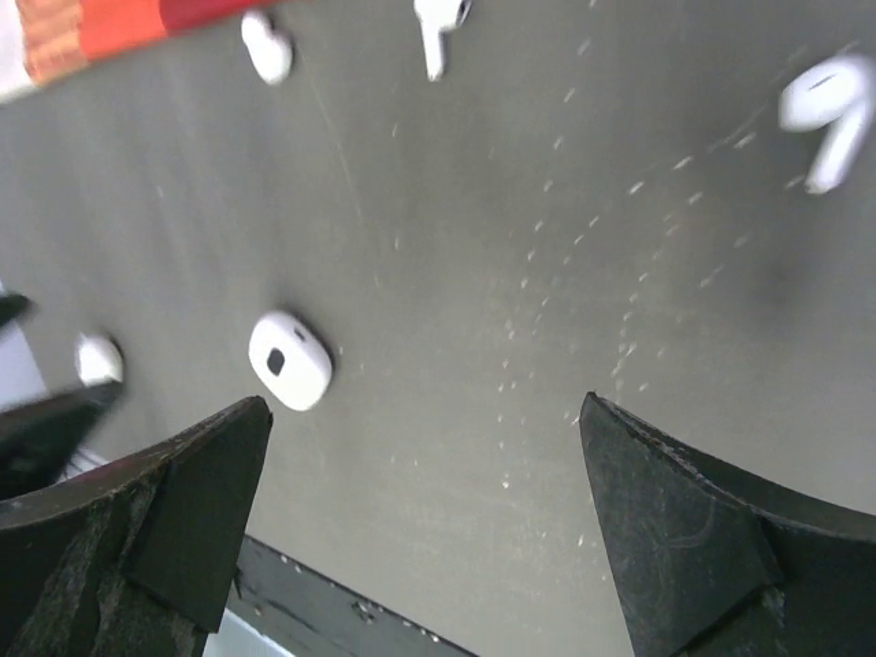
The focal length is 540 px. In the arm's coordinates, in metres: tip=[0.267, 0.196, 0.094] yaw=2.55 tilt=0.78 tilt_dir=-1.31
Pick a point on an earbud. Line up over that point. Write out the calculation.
Earbud: at (835, 92)
Going straight down, the gripper lands at: (550, 320)
Error right in the image: about 0.074 m
Error up in the image: about 0.082 m
Image right, in the arm's axes = (cos(yaw), sin(yaw)) = (cos(2.55), sin(2.55)) = (-0.830, 0.558)
Image up, in the arm's axes = (-sin(yaw), cos(yaw)) = (-0.558, -0.830)
Move = error right * image right + error up * image up = 0.074 * (-0.830, 0.558) + 0.082 * (-0.558, -0.830) = (-0.107, -0.027) m
Target = tip + move = (0.267, 0.196) + (-0.107, -0.027) = (0.160, 0.169) m
Distance to move = sqrt((-0.107)^2 + (-0.027)^2) = 0.110 m
Lined up before the move (within 0.02 m)? 0.110 >= 0.02, so no
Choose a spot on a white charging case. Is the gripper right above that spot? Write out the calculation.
White charging case: at (290, 362)
Going straight down, the gripper lands at: (550, 320)
Error right in the image: about -0.134 m
Error up in the image: about -0.049 m
Image right, in the arm's axes = (cos(yaw), sin(yaw)) = (cos(2.55), sin(2.55)) = (-0.830, 0.558)
Image up, in the arm's axes = (-sin(yaw), cos(yaw)) = (-0.558, -0.830)
Move = error right * image right + error up * image up = -0.134 * (-0.830, 0.558) + (-0.049) * (-0.558, -0.830) = (0.139, -0.034) m
Target = tip + move = (0.267, 0.196) + (0.139, -0.034) = (0.406, 0.162) m
Distance to move = sqrt(0.139^2 + (-0.034)^2) = 0.143 m
Lined up (within 0.02 m)? 0.143 >= 0.02, so no
